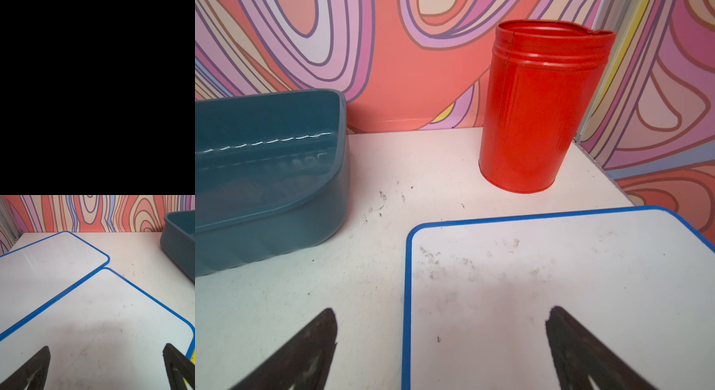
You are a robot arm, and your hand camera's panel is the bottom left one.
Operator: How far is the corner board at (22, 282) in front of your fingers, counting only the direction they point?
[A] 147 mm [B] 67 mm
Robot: A
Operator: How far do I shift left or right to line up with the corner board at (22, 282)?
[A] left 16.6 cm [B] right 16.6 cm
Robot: A
